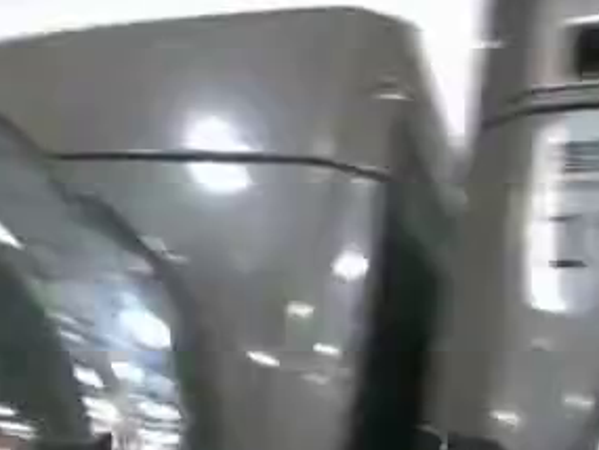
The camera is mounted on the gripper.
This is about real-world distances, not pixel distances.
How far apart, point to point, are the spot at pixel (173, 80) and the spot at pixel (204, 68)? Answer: About 28 millimetres, straight-line.
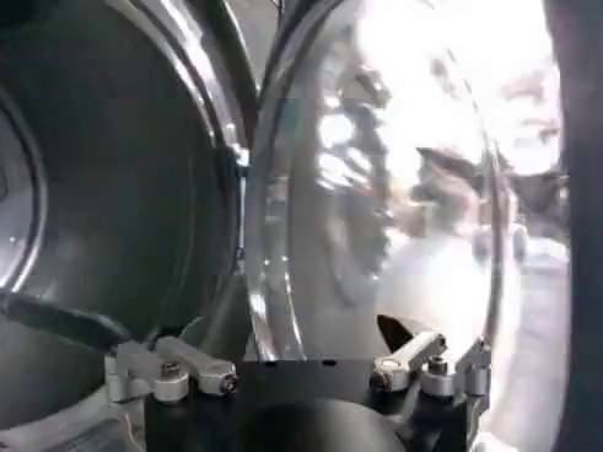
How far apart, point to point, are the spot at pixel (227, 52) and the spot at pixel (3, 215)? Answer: About 731 millimetres, straight-line.
